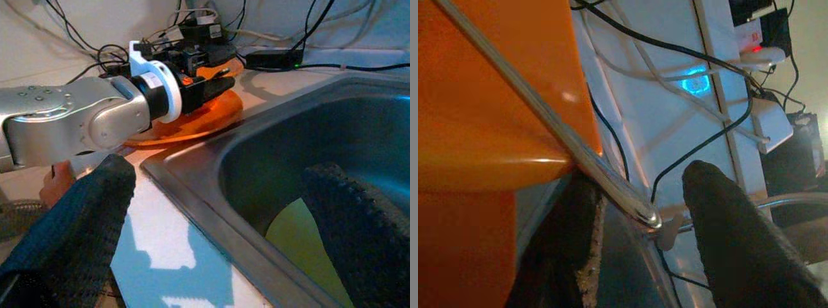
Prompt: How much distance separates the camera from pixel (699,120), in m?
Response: about 0.42 meters

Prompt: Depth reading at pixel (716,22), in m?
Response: about 0.36 meters

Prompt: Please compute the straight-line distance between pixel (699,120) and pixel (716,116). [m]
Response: about 0.03 meters

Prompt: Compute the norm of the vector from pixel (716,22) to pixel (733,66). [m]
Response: about 0.07 meters

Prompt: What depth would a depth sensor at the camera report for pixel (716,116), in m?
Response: about 0.41 meters

